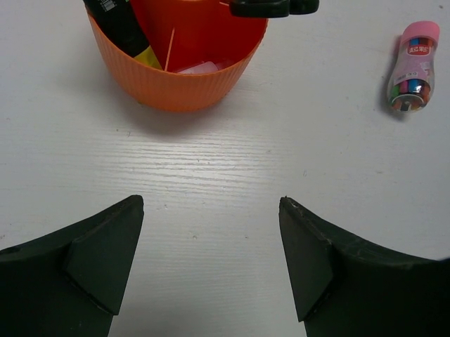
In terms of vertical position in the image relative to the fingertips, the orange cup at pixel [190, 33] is further up.
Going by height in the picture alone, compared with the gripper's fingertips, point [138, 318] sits lower.
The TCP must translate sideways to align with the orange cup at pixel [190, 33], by 2.0 cm to the left.
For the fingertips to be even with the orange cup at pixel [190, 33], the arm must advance 14.9 cm.
